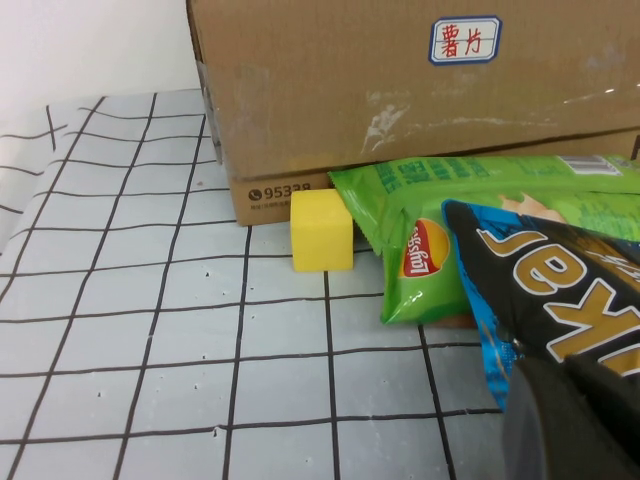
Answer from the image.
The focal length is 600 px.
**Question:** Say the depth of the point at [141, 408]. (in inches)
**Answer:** 11.7 inches

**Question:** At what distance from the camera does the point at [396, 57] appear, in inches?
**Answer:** 12.9 inches

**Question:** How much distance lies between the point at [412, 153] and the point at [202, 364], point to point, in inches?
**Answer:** 6.9 inches

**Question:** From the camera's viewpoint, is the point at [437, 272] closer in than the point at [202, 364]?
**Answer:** yes

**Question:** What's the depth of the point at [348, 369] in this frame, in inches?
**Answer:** 12.0 inches

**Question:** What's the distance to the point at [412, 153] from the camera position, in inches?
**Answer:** 14.6 inches

